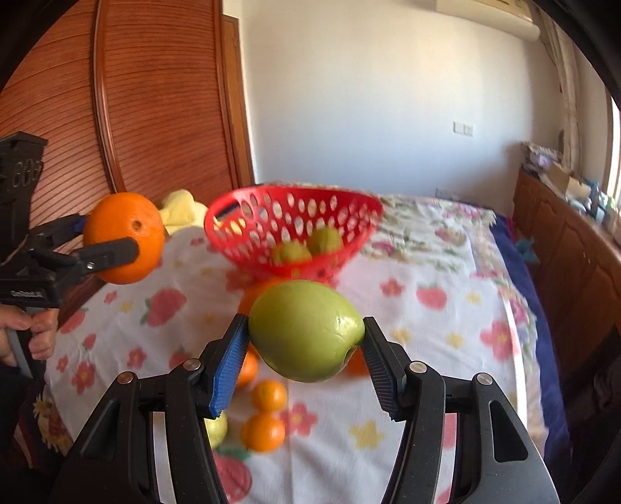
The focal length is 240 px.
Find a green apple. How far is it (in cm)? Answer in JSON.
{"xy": [307, 330], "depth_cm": 9.3}
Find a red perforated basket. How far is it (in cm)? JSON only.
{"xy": [349, 216], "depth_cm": 37.6}
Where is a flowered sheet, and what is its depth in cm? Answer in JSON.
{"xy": [447, 348], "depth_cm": 22.7}
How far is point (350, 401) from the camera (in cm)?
19.5
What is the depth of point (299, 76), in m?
1.635
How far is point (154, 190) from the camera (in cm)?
82.0
